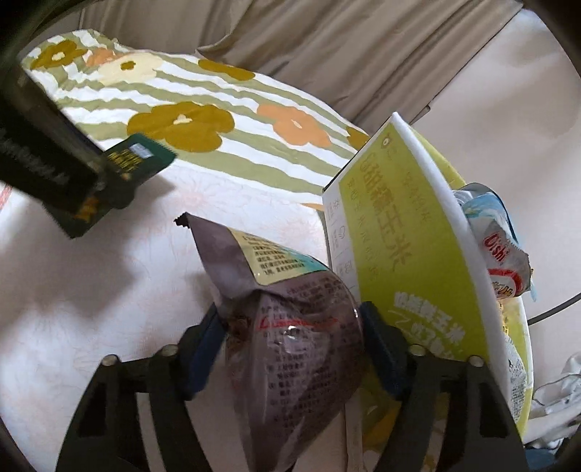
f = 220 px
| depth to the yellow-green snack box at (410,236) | 11.4 cm |
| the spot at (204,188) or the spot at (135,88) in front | the spot at (204,188) |
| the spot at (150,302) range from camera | 10.2 cm |
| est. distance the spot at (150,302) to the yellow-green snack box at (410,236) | 15.1 cm |
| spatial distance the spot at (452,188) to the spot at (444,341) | 21.8 cm |
